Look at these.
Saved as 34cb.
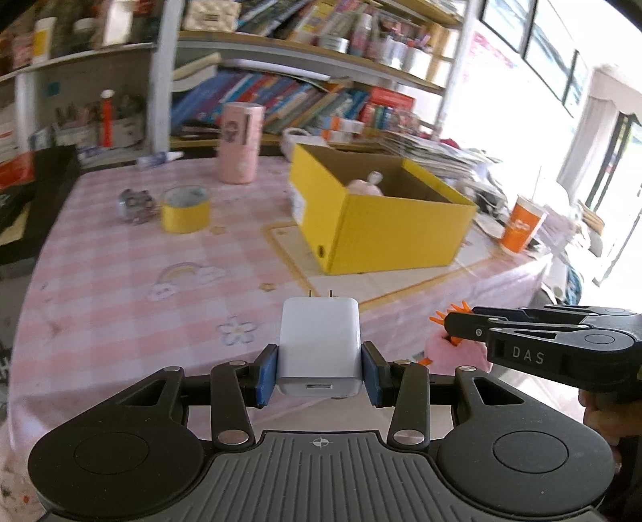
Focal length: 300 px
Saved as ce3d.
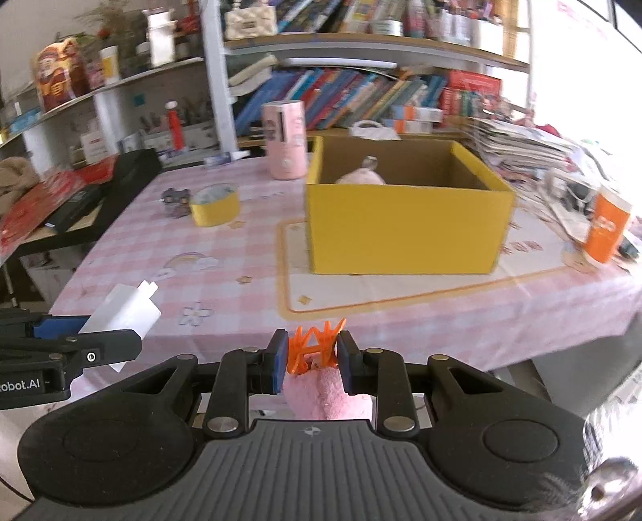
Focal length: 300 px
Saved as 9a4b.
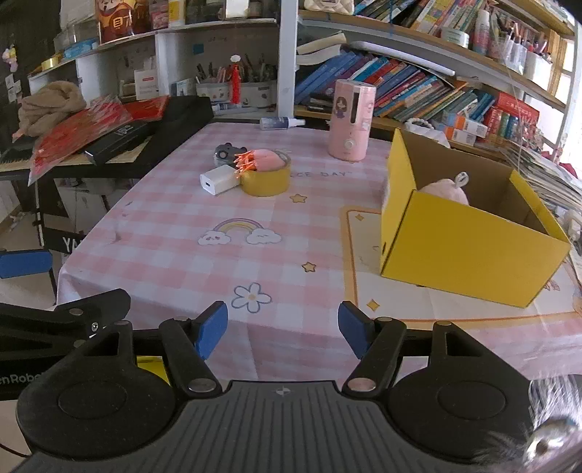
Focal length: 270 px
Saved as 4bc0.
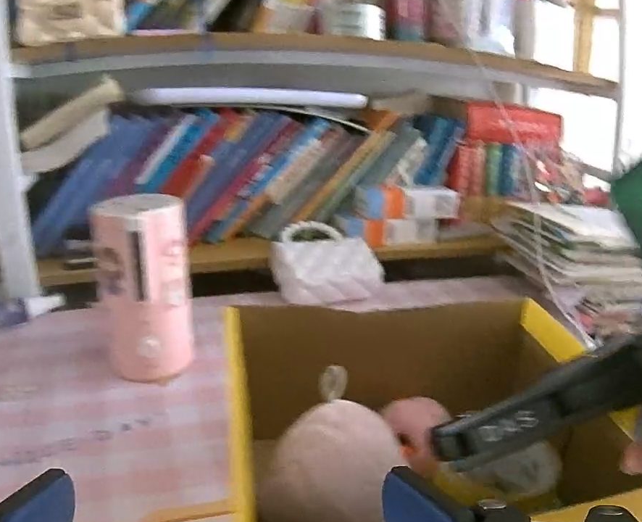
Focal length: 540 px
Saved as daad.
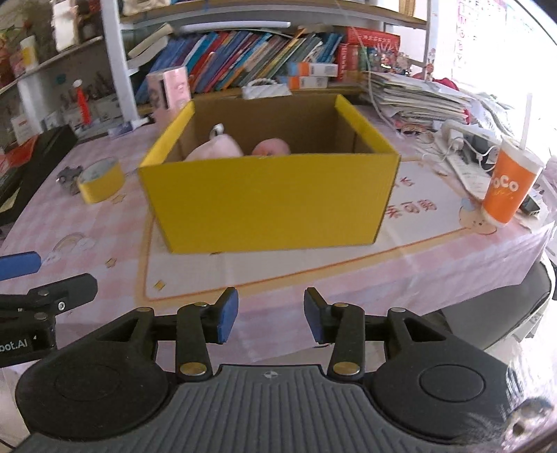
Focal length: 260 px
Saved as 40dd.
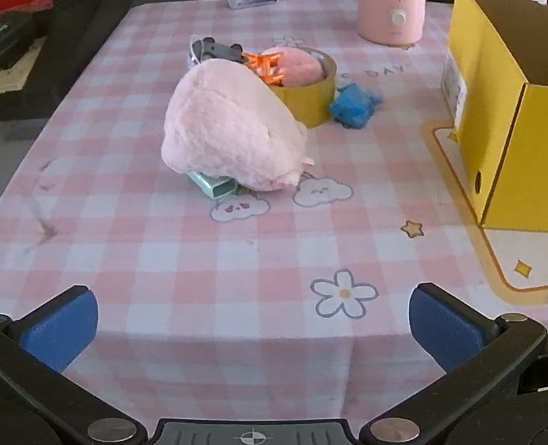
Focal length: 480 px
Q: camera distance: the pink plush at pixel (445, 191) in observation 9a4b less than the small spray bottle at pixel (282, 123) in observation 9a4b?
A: yes
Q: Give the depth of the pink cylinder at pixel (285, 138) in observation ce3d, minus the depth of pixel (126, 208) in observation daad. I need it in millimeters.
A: 197 mm
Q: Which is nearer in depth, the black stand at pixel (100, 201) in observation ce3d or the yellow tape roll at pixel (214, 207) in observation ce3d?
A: the yellow tape roll
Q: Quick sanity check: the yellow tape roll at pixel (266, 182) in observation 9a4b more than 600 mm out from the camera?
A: no
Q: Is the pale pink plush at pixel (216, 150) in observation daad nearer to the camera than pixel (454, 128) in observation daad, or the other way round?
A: the pale pink plush at pixel (216, 150) in observation daad
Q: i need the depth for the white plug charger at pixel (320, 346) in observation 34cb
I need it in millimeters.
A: 135 mm
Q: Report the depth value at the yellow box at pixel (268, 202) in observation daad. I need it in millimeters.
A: 239 mm
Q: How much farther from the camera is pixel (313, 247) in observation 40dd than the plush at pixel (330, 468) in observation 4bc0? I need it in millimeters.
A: 72 mm
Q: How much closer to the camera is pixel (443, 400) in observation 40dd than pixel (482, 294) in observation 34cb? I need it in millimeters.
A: 448 mm
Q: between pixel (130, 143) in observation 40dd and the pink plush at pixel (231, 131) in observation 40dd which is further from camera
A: pixel (130, 143) in observation 40dd
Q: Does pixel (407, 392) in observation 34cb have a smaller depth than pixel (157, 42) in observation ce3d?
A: yes
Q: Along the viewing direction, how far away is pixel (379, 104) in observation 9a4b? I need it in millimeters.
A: 685 mm
